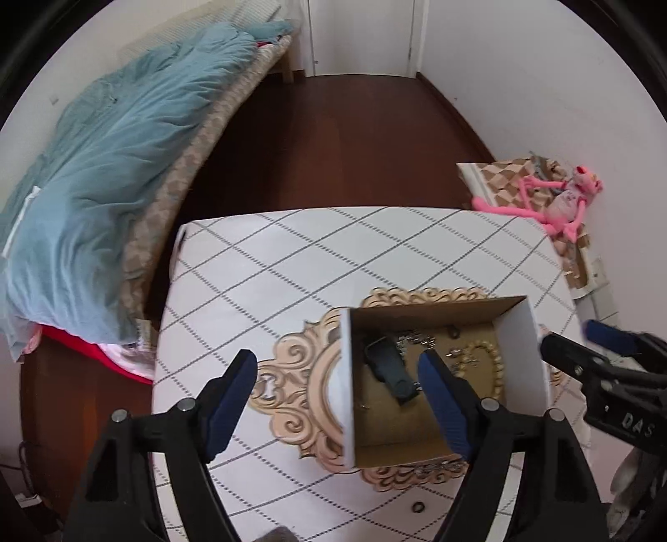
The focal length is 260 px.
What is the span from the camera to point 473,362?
0.773 feet

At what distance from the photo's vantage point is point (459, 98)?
112.7cm

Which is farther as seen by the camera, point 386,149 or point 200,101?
point 386,149

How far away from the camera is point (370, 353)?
20.1 centimetres

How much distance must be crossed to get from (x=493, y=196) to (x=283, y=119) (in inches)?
48.13

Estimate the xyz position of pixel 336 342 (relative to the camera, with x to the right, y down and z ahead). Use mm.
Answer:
(1, 60, 255)

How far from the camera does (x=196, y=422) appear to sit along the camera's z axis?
0.207ft

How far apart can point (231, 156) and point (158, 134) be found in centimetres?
87.1

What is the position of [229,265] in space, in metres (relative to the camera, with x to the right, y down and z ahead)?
(-0.133, -0.022, 0.298)

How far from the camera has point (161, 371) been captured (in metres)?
0.238

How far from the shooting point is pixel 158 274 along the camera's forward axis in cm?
43.3

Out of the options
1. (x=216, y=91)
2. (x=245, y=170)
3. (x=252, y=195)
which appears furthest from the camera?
(x=245, y=170)

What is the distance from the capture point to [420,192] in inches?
37.80

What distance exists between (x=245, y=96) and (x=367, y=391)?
0.951 meters

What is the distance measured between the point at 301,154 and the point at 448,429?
4.014ft

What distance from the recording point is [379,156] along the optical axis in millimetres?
1064

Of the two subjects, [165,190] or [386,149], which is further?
[386,149]

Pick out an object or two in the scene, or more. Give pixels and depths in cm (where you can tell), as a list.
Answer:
- pink plush toy (563, 204)
- blue blanket (104, 167)
- ornate golden tray (292, 384): 23.7 cm
- table (292, 259): 29.9 cm
- dark wooden floor (334, 138): 114.2 cm
- open cardboard box (535, 356): 17.6 cm
